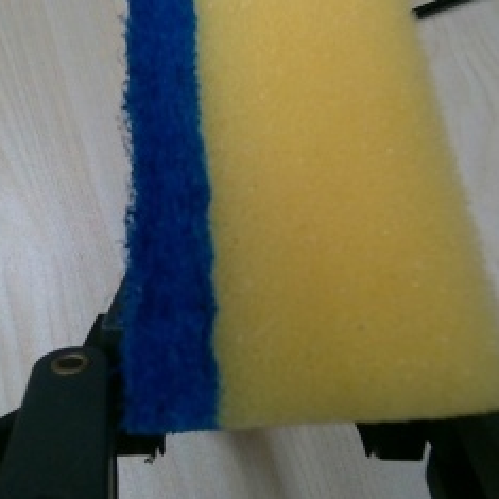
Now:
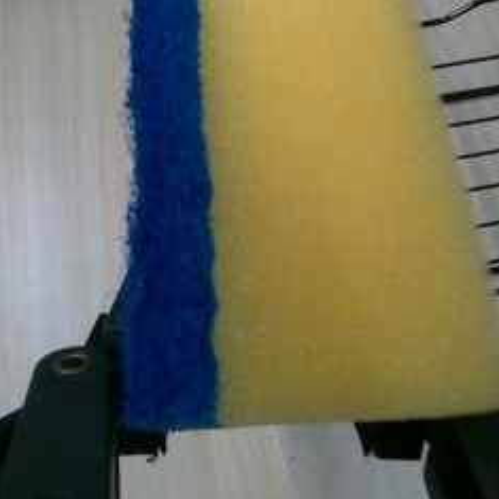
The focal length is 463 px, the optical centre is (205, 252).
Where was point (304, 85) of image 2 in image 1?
moved
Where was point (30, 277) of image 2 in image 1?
[58, 48]
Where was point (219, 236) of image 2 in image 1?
moved
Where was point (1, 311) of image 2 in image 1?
[28, 88]
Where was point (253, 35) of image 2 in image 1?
moved
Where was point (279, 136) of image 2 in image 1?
moved
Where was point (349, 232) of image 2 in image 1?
moved
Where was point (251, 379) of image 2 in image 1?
moved
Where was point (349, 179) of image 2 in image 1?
moved
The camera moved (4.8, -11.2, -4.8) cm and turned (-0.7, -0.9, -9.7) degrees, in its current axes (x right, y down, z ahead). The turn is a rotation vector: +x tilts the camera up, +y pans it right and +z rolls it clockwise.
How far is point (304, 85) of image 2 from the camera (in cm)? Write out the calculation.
Same point in image 1: it moved, so can't triangulate
Depth ~ 6.8 cm
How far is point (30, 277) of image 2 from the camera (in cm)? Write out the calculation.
Same point in image 1: (58, 48)
Lens distortion: small
Corrected for the turn = (58, 48) rotated by (0.7, 0.9, 9.7) degrees = (102, 21)
Parallax in y = 21 - 277 = -256 px
Pixels from centre = 21 - 252 = -231 px
Depth = (focal length * move down - pixels from centre * move ahead) / parallax = (463 * (-11.2) - (-231) * (-4.8)) / (-256) = (-5185.6 - 1108.8) / (-256) = -6294.4 / (-256) = 24.6 cm
